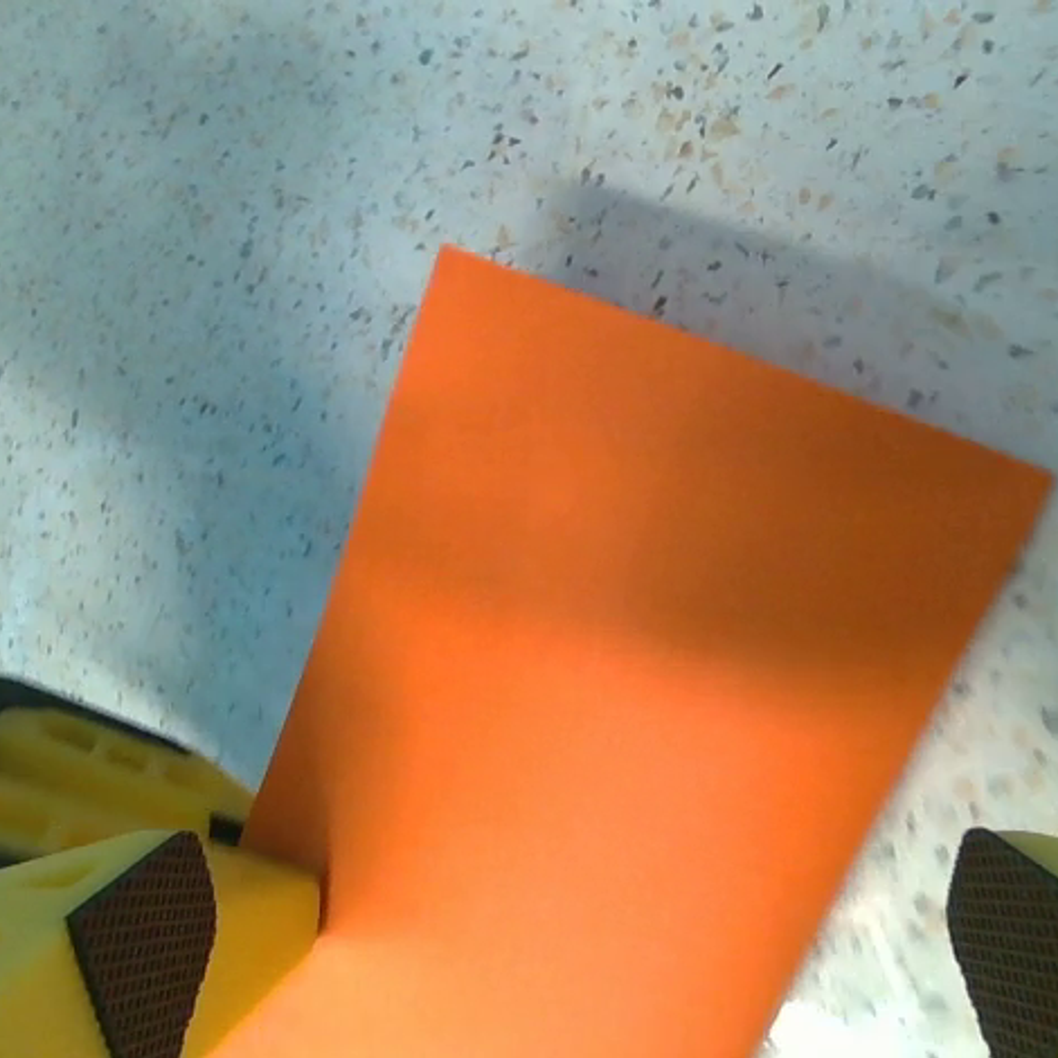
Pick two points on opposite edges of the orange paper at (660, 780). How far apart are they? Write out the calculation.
Real span: about 9.3 cm
Edge pixels: (311, 656), (854, 850)
Apparent span = sqrt((854 - 311)^2 + (850 - 656)^2) = 577 px
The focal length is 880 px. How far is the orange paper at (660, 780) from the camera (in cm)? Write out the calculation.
Depth = focal length * real span / apparent span = 880 * 9.3 / 577 = 14.2 cm
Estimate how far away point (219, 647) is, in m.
0.211
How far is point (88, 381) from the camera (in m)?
0.245
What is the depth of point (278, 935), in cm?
14.4
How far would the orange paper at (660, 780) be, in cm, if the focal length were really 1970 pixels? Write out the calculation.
Depth = focal length * real span / apparent span = 1970 * 9.3 / 577 = 31.8 cm
